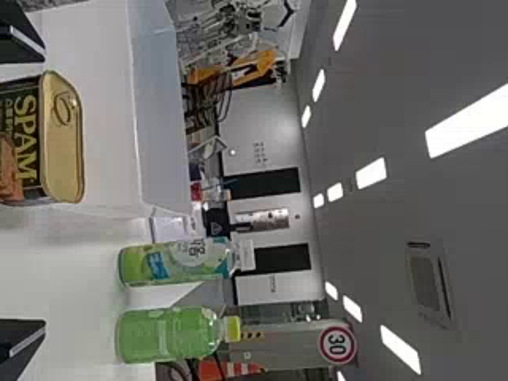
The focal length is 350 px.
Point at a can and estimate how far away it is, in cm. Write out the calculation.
Pixel: (34, 150)
Endpoints: (30, 77), (35, 204)
Span in pixels = sqrt((35 - 30)**2 + (204 - 77)**2) = 127 px
True span ~ 9.4 cm
Distance = focal length * true span / span in pixels = 350 * 9.4 / 127 = 25.9 cm
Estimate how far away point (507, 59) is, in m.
2.325
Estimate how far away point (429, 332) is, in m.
3.683
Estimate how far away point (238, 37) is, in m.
4.081
